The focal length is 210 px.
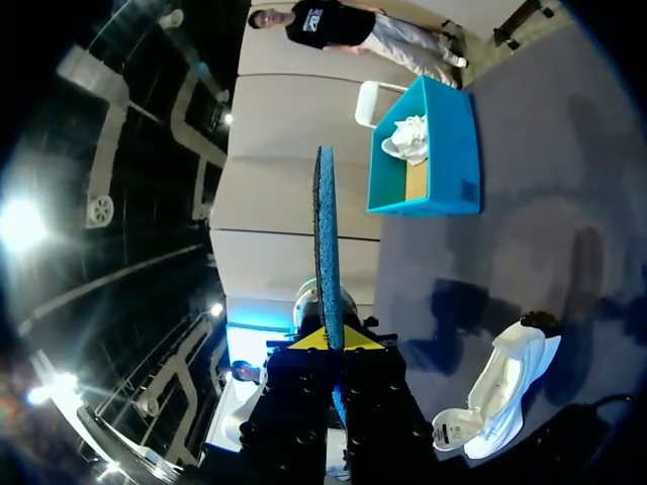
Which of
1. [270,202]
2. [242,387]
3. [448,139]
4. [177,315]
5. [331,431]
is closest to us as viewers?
[448,139]

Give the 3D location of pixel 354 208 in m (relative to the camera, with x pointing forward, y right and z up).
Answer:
(1.747, 0.140, 0.333)

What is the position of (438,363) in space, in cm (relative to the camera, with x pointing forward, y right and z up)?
(45.0, 26.2, -29.8)

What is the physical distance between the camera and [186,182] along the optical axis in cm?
383.5

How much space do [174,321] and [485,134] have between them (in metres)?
5.626

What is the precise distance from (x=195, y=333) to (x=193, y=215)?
304.3 centimetres

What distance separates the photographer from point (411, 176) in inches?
26.22

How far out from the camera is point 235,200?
157.9 cm

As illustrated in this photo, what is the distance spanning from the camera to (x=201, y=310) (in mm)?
4703

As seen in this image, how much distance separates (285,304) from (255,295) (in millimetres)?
321

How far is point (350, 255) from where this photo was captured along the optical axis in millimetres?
1748

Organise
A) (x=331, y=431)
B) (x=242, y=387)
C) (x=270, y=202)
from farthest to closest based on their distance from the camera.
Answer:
(x=331, y=431)
(x=242, y=387)
(x=270, y=202)

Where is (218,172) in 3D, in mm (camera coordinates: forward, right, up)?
(4761, -3146, 2027)

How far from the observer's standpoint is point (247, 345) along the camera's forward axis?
1862mm

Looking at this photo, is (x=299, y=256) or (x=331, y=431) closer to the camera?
(x=299, y=256)

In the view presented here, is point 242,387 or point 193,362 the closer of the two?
point 242,387

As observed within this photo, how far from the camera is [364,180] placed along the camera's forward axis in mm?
1811

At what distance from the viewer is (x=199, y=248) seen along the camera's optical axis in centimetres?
469.5

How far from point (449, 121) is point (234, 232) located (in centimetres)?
161.3

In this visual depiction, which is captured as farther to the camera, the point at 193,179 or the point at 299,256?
the point at 193,179

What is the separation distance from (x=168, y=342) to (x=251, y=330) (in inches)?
139.68

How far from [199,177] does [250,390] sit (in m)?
4.751

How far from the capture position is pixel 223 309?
5.357 meters
